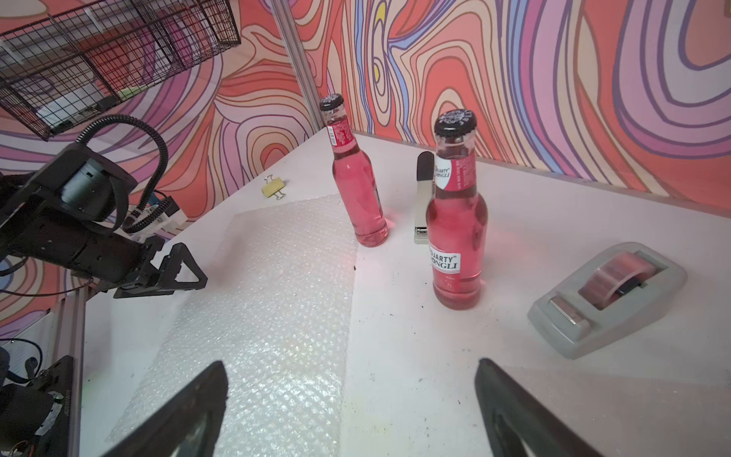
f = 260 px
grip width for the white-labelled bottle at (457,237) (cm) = 5.2
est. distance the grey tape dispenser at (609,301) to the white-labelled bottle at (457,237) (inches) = 6.2
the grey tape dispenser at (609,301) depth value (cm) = 24.1
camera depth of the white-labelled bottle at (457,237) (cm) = 22.9
